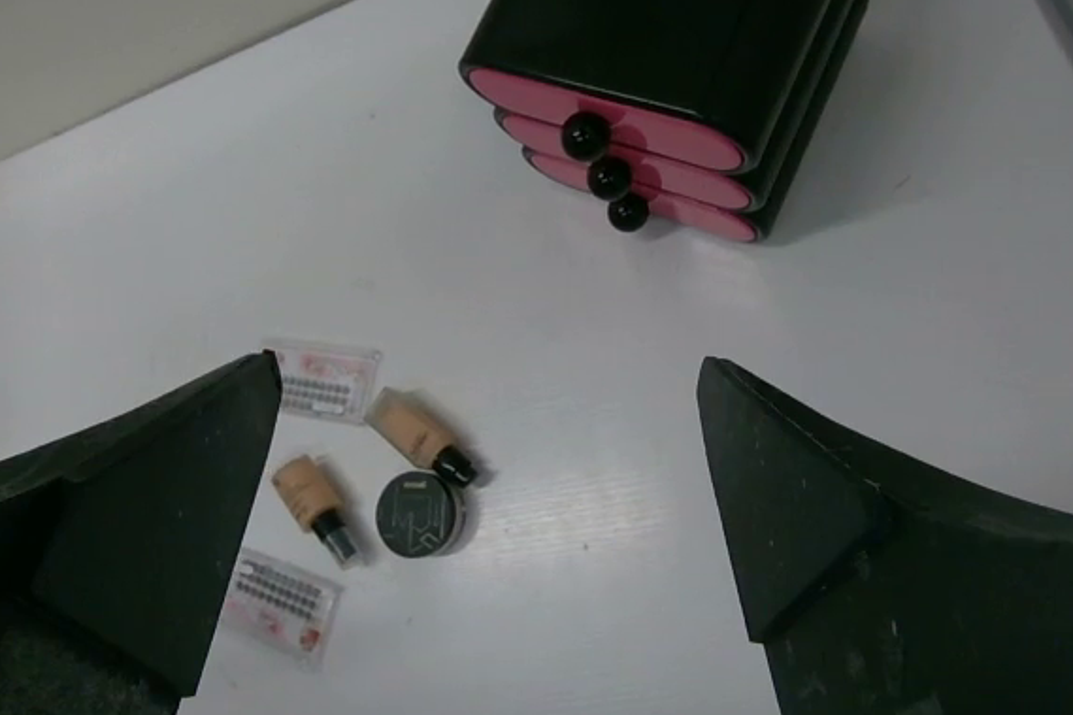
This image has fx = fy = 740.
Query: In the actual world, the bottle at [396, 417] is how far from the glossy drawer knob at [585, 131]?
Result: approximately 26.8 centimeters
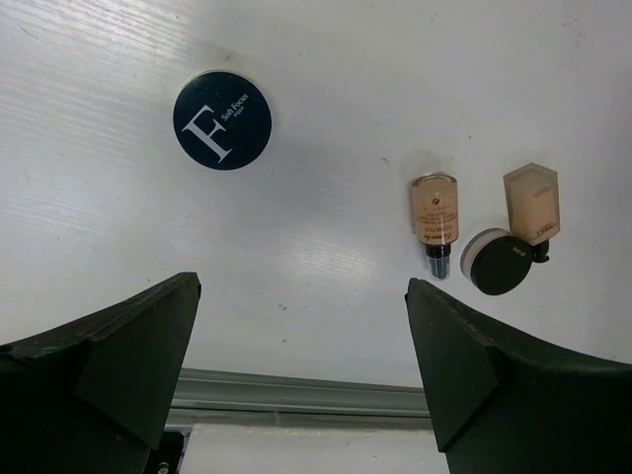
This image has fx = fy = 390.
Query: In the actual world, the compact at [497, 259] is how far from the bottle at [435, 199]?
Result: approximately 10.4 centimeters
